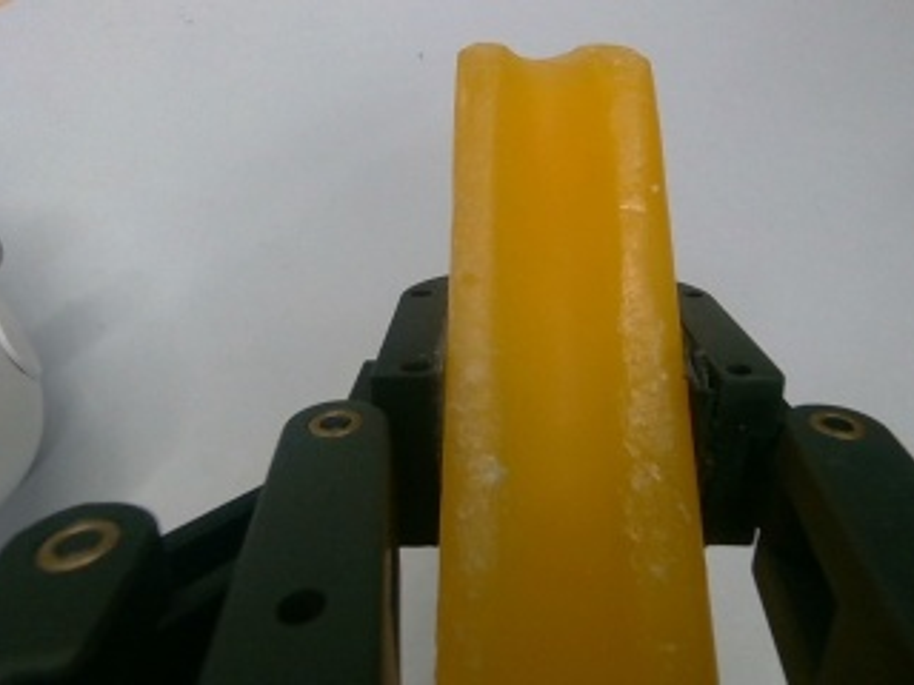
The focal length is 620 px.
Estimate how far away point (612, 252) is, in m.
0.088
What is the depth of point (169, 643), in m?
0.061
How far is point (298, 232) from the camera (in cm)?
23.0
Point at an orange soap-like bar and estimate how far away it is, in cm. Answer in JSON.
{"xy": [572, 552], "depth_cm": 7.3}
